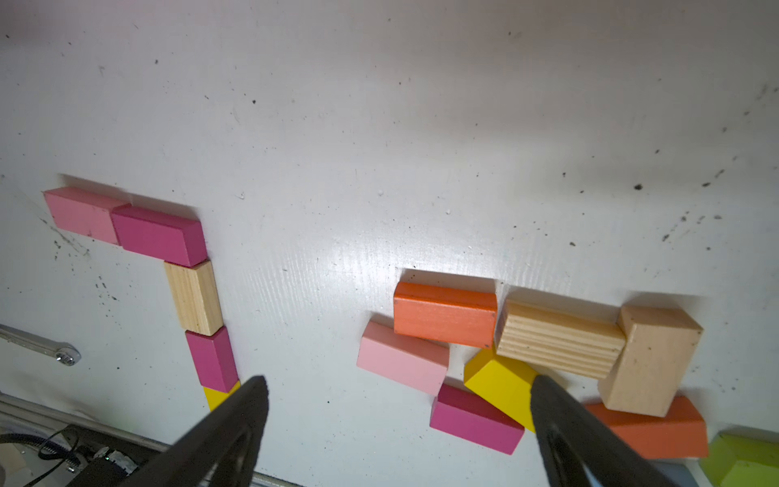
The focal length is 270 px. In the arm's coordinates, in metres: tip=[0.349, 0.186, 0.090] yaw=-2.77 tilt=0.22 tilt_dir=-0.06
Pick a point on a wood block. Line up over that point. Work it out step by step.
Wood block: at (639, 386)
Spot straight below the gripper: (422, 276)
Error right in the image: about 0.124 m
Error up in the image: about -0.043 m
Image right, in the arm's axes = (cos(yaw), sin(yaw)) = (cos(-2.77), sin(-2.77)) = (-0.932, -0.363)
Image up, in the arm's axes = (-sin(yaw), cos(yaw)) = (0.363, -0.932)
Move = error right * image right + error up * image up = 0.124 * (-0.932, -0.363) + (-0.043) * (0.363, -0.932) = (-0.131, -0.005) m
Target = tip + move = (0.349, 0.186) + (-0.131, -0.005) = (0.218, 0.181) m
Length of the move = sqrt((-0.131)^2 + (-0.005)^2) = 0.131 m
Lined up before the move (within 0.02 m)? 0.131 >= 0.02, so no
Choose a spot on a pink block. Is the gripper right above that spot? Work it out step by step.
Pink block: at (407, 359)
Spot straight below the gripper: (422, 276)
Error right in the image: about -0.007 m
Error up in the image: about -0.050 m
Image right, in the arm's axes = (cos(yaw), sin(yaw)) = (cos(-2.77), sin(-2.77)) = (-0.932, -0.363)
Image up, in the arm's axes = (-sin(yaw), cos(yaw)) = (0.363, -0.932)
Move = error right * image right + error up * image up = -0.007 * (-0.932, -0.363) + (-0.050) * (0.363, -0.932) = (-0.012, 0.049) m
Target = tip + move = (0.349, 0.186) + (-0.012, 0.049) = (0.337, 0.235) m
Length of the move = sqrt((-0.012)^2 + 0.049^2) = 0.050 m
Lined up (within 0.02 m)? 0.050 >= 0.02, so no
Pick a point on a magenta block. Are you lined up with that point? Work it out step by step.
Magenta block: at (160, 235)
Spot straight below the gripper: (422, 276)
Error right in the image: about -0.178 m
Error up in the image: about 0.016 m
Image right, in the arm's axes = (cos(yaw), sin(yaw)) = (cos(-2.77), sin(-2.77)) = (-0.932, -0.363)
Image up, in the arm's axes = (-sin(yaw), cos(yaw)) = (0.363, -0.932)
Move = error right * image right + error up * image up = -0.178 * (-0.932, -0.363) + 0.016 * (0.363, -0.932) = (0.172, 0.050) m
Target = tip + move = (0.349, 0.186) + (0.172, 0.050) = (0.521, 0.236) m
Length of the move = sqrt(0.172^2 + 0.050^2) = 0.179 m
Lined up (within 0.02 m)? 0.179 >= 0.02, so no
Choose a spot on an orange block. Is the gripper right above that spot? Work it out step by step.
Orange block: at (672, 437)
Spot straight below the gripper: (422, 276)
Error right in the image: about 0.151 m
Error up in the image: about -0.076 m
Image right, in the arm's axes = (cos(yaw), sin(yaw)) = (cos(-2.77), sin(-2.77)) = (-0.932, -0.363)
Image up, in the arm's axes = (-sin(yaw), cos(yaw)) = (0.363, -0.932)
Move = error right * image right + error up * image up = 0.151 * (-0.932, -0.363) + (-0.076) * (0.363, -0.932) = (-0.168, 0.016) m
Target = tip + move = (0.349, 0.186) + (-0.168, 0.016) = (0.181, 0.202) m
Length of the move = sqrt((-0.168)^2 + 0.016^2) = 0.169 m
Lined up (within 0.02 m)? 0.169 >= 0.02, so no
